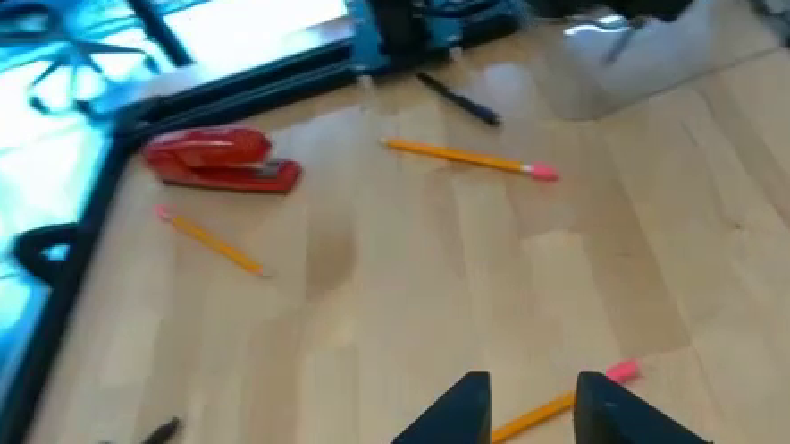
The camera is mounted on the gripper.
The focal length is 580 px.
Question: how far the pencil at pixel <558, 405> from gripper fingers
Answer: The separation between the fingertips and the pencil at pixel <558, 405> measures 274 millimetres.

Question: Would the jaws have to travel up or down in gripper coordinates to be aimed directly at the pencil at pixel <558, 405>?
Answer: In the gripper's frame, pointing straight at the pencil at pixel <558, 405> requires the gripper to move down.

